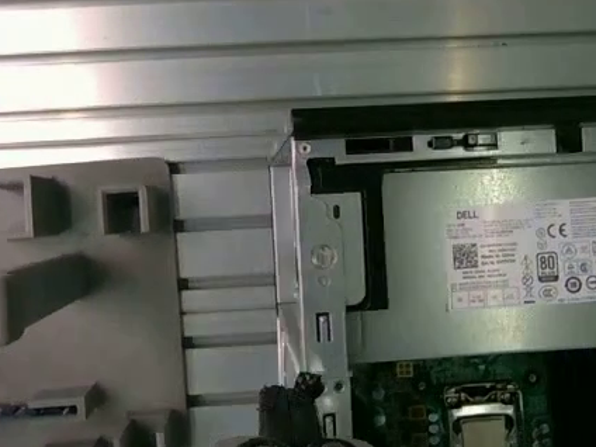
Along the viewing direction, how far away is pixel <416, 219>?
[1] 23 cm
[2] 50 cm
1
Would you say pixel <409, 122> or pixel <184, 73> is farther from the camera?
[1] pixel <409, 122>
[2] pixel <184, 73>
2
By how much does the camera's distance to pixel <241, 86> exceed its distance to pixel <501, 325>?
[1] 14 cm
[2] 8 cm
1
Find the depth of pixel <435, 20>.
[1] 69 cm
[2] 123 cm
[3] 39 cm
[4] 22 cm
3
